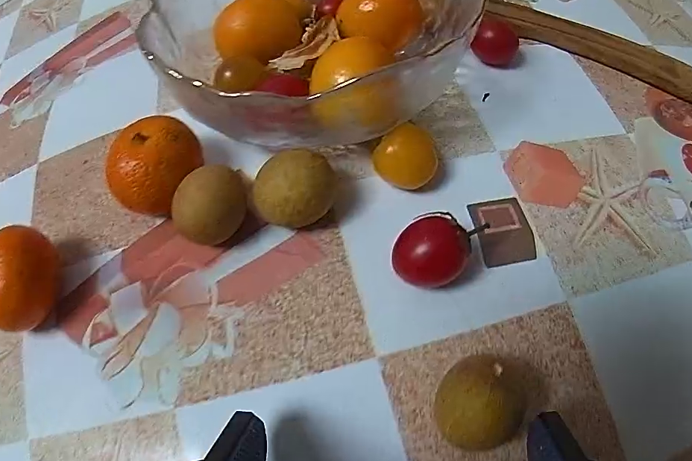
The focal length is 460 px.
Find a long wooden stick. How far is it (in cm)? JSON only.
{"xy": [690, 86], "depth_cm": 18.3}
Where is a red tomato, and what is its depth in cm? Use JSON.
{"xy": [430, 251], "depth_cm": 13.2}
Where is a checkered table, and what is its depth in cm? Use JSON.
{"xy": [652, 325], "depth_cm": 14.5}
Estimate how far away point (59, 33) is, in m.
0.199
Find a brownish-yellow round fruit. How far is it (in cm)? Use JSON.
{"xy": [480, 401], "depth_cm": 11.3}
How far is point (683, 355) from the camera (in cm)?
14.1
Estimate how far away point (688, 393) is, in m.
0.136
